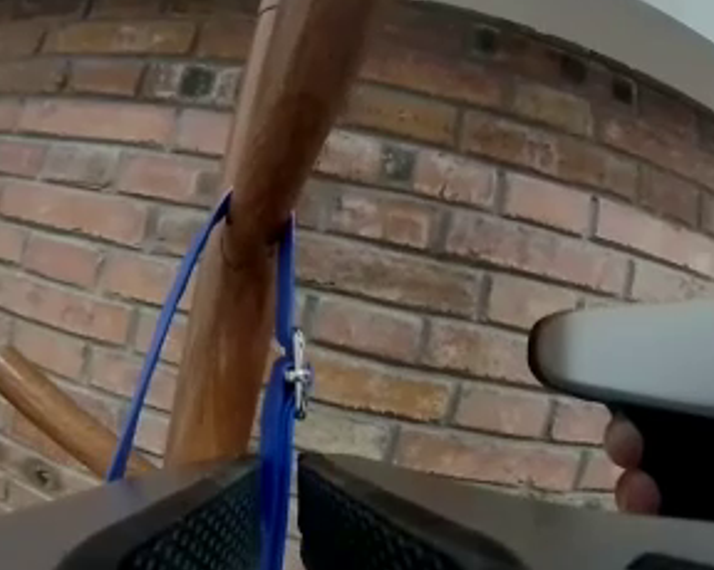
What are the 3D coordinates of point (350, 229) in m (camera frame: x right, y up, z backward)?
(-0.006, 0.058, -0.384)

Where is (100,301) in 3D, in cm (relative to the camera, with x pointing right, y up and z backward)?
(-28.9, -2.0, -36.2)

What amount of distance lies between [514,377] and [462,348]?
72mm

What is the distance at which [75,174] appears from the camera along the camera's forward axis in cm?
35.3

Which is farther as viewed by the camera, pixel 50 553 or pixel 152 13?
pixel 152 13

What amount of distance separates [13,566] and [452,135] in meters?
0.438

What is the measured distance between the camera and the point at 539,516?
7.1 cm

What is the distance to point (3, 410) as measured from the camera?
1.155ft

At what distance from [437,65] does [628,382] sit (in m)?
0.392

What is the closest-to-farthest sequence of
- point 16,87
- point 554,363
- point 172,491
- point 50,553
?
1. point 50,553
2. point 172,491
3. point 554,363
4. point 16,87

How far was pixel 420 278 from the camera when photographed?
0.391m

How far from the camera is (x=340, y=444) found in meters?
0.391

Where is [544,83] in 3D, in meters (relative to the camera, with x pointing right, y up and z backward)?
(0.226, 0.232, -0.394)

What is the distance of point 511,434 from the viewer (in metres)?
0.408

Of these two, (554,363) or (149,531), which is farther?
(554,363)

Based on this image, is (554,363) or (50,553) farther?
(554,363)

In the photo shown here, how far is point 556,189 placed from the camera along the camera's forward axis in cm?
40.1

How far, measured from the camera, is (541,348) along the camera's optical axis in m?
0.115

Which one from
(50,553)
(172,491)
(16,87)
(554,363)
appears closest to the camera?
(50,553)

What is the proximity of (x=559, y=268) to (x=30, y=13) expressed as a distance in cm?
77.3

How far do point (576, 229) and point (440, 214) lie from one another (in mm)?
164

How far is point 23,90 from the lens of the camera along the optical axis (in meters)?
0.339

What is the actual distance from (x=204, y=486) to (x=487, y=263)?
1.213 ft
